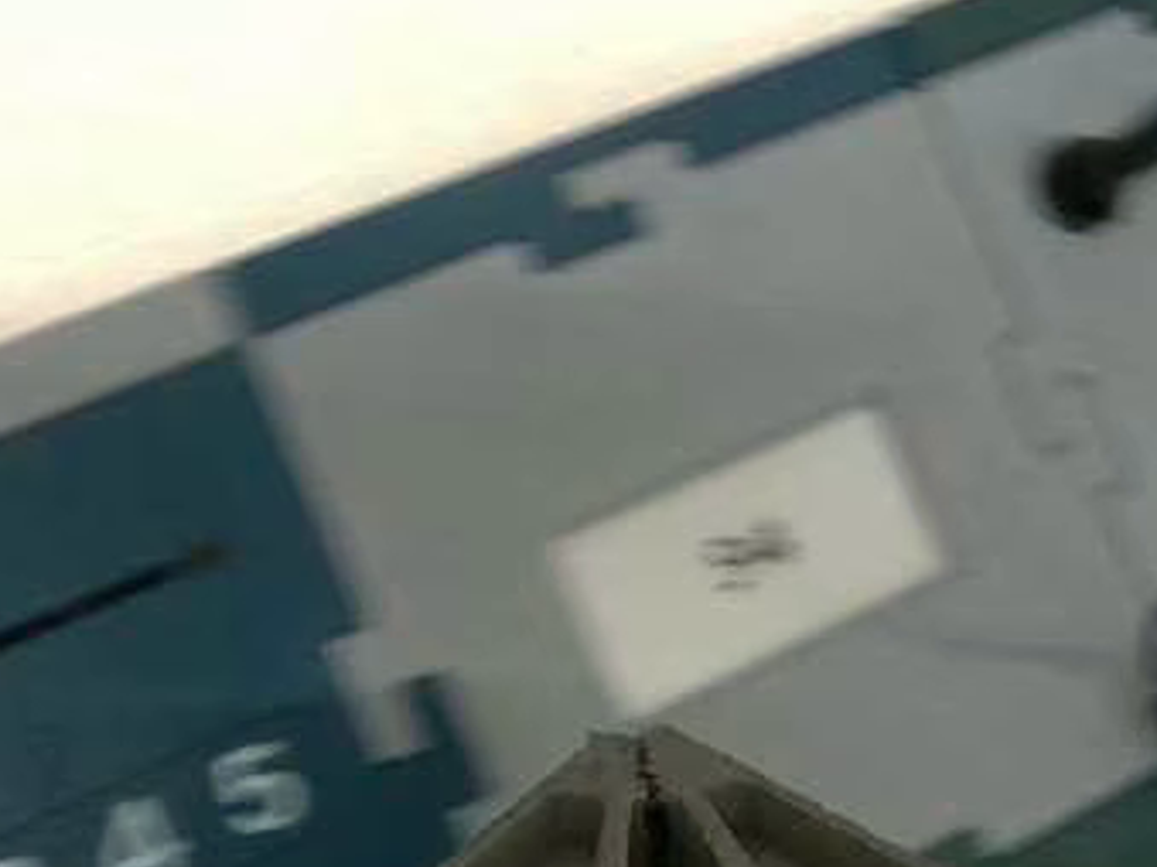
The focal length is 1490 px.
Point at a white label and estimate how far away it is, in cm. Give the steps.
Pixel: (783, 544)
Edge pixels: (580, 637), (909, 487)
Size in the image = √((909 - 580)² + (637 - 487)²) = 362 px
Real size ≈ 5.0 cm
Distance from the camera = focal length × real size / size in the image = 1490 × 5.0 / 362 = 20.6 cm
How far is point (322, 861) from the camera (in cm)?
17.7
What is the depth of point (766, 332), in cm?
19.7
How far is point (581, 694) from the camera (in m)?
0.19
